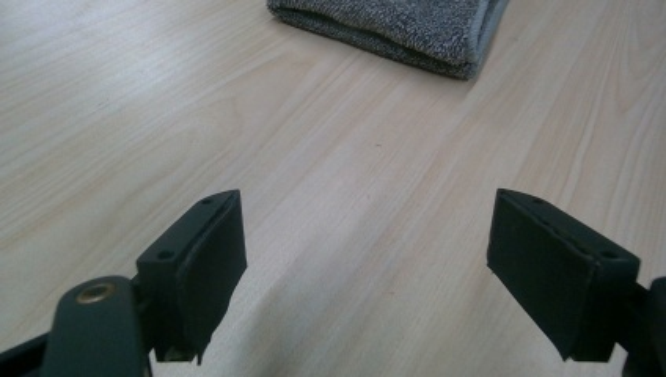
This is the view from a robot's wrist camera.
distance camera pixel x=219, y=96
~7.4 in
Length of the straight line joining pixel x=192, y=113 and pixel x=341, y=308?
~4.9 in
Please give distance of pixel x=219, y=96 from pixel x=333, y=231.
~4.0 in
Which one is more in the foreground, pixel x=420, y=71 or pixel x=333, y=231?
pixel x=333, y=231
in the picture how much farther away pixel x=263, y=183 is than pixel x=179, y=264
~3.8 in
